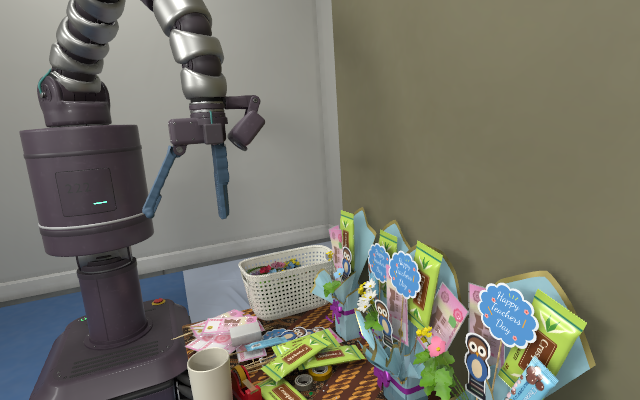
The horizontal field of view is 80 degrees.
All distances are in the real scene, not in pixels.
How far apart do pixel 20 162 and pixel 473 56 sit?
226.6 cm

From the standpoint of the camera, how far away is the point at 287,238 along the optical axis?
265.0cm

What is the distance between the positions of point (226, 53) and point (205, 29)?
1.78 metres

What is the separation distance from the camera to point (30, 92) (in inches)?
76.69

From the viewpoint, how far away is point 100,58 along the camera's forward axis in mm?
991

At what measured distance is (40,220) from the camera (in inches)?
40.47

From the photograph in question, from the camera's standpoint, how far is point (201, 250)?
2.42 meters

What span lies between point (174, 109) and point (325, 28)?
3.506ft

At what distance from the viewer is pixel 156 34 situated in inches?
84.35

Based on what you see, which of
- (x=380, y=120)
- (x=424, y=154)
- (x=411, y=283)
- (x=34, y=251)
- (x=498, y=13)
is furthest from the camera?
(x=34, y=251)

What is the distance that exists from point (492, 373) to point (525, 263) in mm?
174

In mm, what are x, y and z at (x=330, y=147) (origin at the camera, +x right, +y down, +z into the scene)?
(72, -358, 2594)

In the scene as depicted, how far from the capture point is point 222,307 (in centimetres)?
178.9

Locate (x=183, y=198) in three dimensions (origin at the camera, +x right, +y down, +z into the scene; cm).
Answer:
(-83.9, -0.9, 233.7)

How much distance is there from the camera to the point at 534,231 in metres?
0.54

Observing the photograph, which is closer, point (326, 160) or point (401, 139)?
point (401, 139)

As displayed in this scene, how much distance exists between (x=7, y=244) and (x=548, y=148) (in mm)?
2481

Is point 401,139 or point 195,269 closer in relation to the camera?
point 401,139

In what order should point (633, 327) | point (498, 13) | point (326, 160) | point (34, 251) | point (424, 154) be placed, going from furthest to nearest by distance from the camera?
point (326, 160) > point (34, 251) > point (424, 154) > point (498, 13) > point (633, 327)

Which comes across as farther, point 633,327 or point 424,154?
point 424,154

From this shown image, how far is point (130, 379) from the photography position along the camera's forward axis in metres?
1.02

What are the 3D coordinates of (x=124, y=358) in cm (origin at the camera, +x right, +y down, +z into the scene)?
(-55.2, 44.7, 107.3)

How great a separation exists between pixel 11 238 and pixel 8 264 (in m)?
0.14
